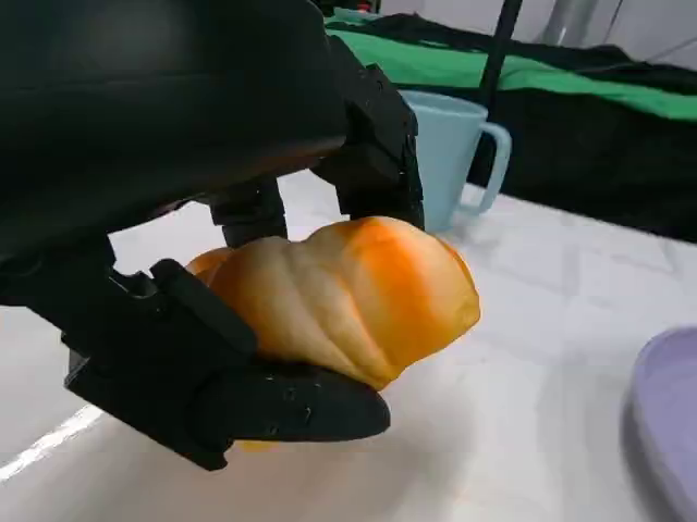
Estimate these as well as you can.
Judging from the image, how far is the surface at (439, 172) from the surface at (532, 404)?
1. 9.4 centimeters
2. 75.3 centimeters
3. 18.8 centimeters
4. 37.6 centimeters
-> 3
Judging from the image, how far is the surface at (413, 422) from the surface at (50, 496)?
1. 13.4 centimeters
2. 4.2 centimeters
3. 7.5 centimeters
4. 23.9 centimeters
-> 1
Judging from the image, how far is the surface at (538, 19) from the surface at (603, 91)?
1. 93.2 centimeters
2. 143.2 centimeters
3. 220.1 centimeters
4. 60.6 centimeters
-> 1
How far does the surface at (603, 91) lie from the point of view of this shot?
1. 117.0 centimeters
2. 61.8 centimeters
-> 2
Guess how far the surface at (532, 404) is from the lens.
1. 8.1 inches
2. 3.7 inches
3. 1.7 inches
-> 1
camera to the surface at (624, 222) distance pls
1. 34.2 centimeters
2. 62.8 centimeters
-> 2
